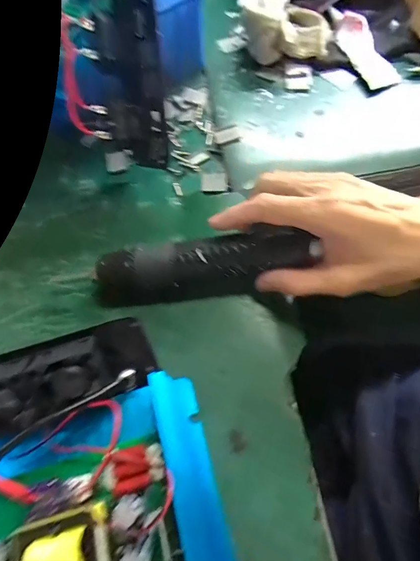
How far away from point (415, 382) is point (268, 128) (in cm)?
32.0

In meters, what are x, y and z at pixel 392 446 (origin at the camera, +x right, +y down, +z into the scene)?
(0.199, 0.180, 0.371)

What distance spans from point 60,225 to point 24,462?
7.39 inches

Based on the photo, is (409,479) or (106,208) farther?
(409,479)

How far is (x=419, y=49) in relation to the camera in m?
0.351

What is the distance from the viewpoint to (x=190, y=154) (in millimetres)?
332

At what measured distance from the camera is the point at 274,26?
0.319m

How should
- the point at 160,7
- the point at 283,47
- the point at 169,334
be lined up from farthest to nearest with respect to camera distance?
the point at 283,47
the point at 160,7
the point at 169,334

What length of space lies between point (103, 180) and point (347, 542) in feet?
1.446

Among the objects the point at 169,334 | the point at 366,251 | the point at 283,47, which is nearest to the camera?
the point at 366,251

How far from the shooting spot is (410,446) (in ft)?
1.212

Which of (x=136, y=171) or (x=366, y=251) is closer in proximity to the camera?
(x=366, y=251)

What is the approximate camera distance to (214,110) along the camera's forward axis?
348 mm

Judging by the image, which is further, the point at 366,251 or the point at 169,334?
the point at 169,334

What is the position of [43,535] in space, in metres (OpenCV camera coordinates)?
(-0.088, 0.135, 0.188)

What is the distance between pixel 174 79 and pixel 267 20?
10.5 centimetres

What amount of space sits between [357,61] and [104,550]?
46.1 centimetres

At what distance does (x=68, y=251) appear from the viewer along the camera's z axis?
30.2cm

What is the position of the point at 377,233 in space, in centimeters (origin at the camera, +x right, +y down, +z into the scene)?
(10.5, -3.0, 21.1)

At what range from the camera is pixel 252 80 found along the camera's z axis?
1.171ft

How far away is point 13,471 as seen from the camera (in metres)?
0.217

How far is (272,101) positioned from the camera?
34.7 cm

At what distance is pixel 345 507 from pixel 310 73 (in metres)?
0.465
